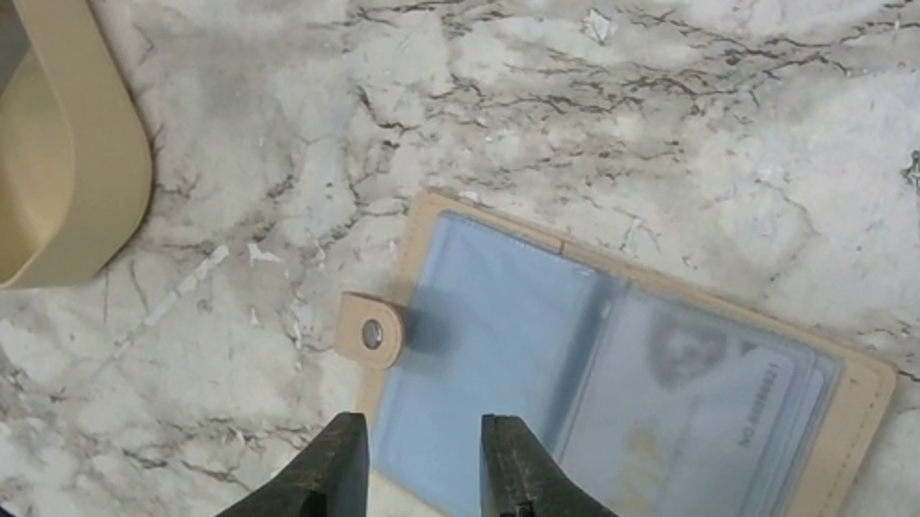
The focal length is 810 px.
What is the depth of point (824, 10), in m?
0.214
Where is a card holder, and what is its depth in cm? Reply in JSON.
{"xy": [701, 408], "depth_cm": 23.6}
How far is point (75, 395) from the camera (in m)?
0.391
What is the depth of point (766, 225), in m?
0.224
